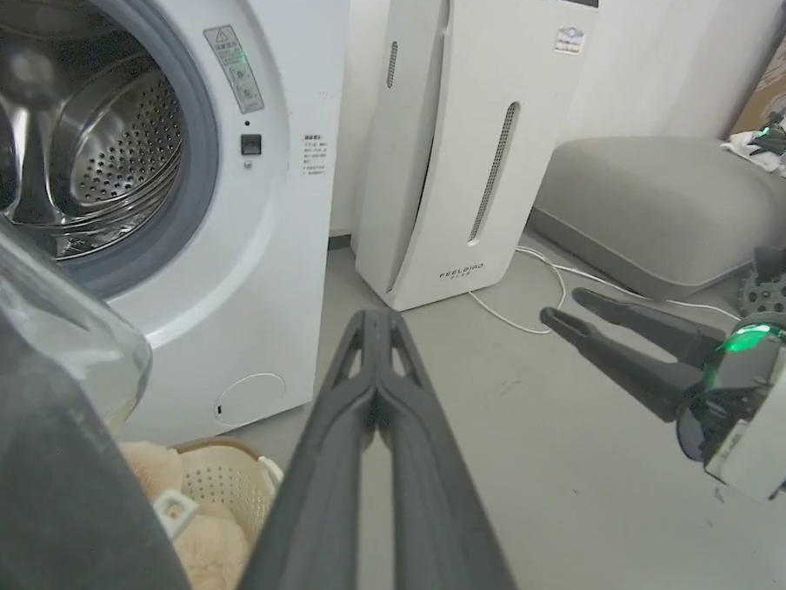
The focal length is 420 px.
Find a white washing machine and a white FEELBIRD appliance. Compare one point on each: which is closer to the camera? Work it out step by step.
White washing machine: pixel (190, 217), depth ≈ 47.0 cm
White FEELBIRD appliance: pixel (483, 50), depth ≈ 70.0 cm
Compare the depths: 47.0 < 70.0
Answer: white washing machine
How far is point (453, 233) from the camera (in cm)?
94.0
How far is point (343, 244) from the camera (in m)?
1.24
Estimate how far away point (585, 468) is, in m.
0.76
